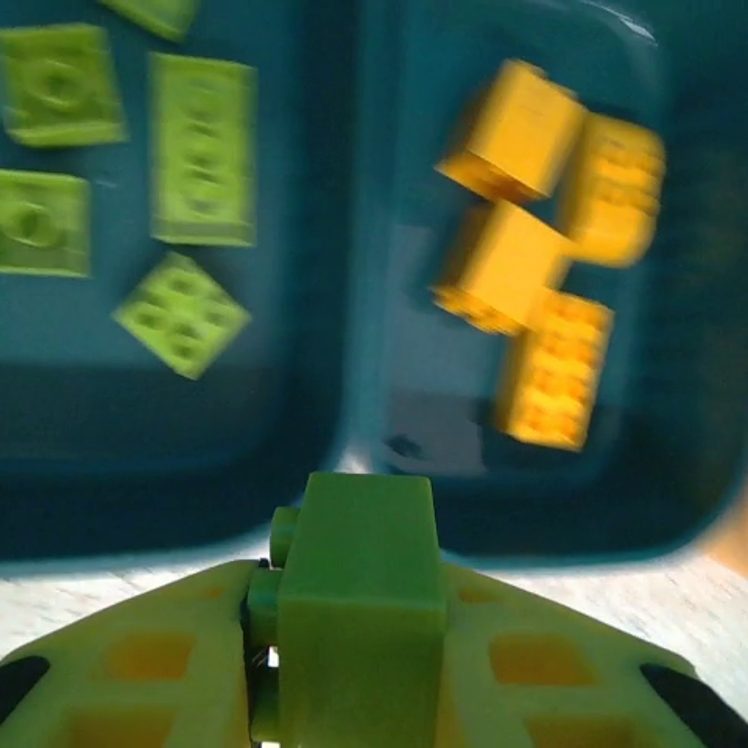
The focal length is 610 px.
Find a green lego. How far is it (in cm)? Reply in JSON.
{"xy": [357, 538], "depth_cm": 8.1}
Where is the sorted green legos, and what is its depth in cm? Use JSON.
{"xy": [203, 150], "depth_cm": 21.6}
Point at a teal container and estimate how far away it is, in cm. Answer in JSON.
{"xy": [69, 468], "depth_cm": 22.3}
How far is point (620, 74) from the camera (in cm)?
27.0
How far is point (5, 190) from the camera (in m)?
0.192
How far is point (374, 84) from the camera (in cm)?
18.1
